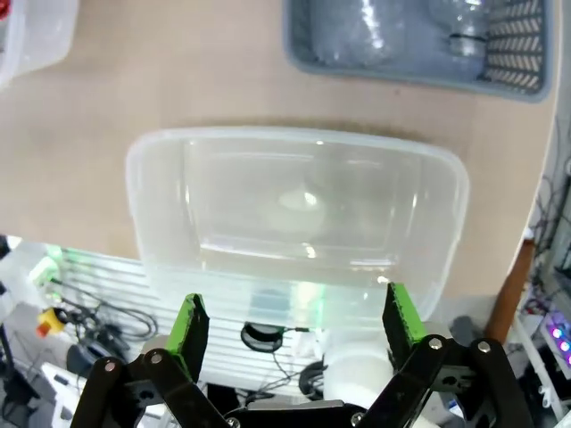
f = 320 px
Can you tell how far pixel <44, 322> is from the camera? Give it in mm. Its depth is about 738 mm.
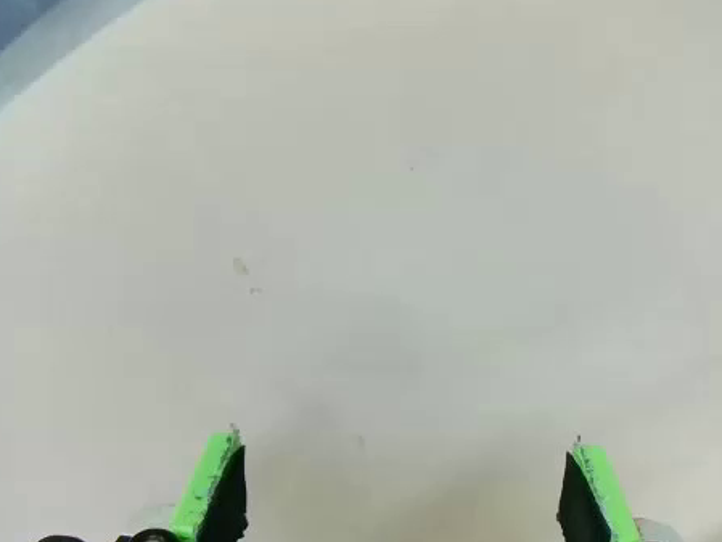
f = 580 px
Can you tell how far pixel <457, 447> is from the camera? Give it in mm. Its depth is about 229 mm.
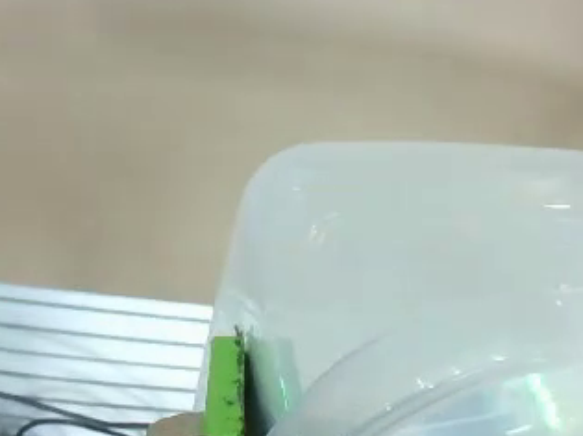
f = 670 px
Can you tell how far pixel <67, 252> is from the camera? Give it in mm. Its depth is about 407 mm.
